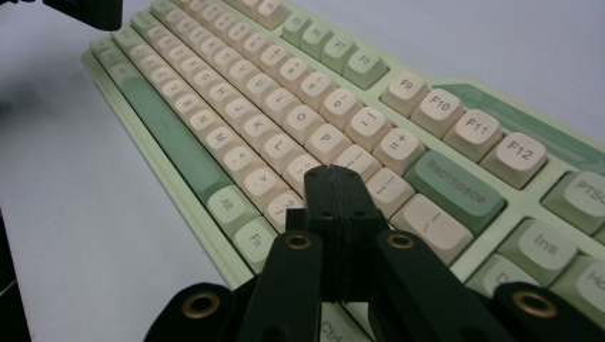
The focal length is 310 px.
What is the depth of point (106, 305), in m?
0.16
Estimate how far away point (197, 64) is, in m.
0.20
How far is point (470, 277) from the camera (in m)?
0.11
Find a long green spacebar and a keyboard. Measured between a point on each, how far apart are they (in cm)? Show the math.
Long green spacebar: pixel (200, 170), depth: about 15.8 cm
Keyboard: pixel (253, 96), depth: about 17.8 cm
Offset across the image: about 4.9 cm
Depth offset = 17.8 - 15.8 = 2.0 cm
Distance = sqrt(offset across the image^2 + depth offset^2) = sqrt(4.9^2 + 2.0^2) = 5.3 cm
